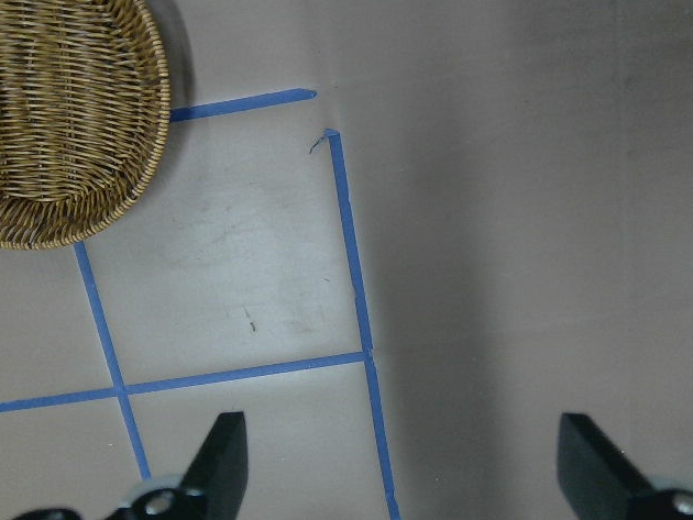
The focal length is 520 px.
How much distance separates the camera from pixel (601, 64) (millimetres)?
about 405 millimetres
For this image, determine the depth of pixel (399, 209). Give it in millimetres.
about 441 millimetres
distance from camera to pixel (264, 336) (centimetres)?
about 47.7 centimetres
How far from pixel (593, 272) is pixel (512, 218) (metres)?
about 0.091 metres
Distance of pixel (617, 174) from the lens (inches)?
about 16.9 inches
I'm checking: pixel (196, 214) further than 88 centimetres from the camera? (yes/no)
no
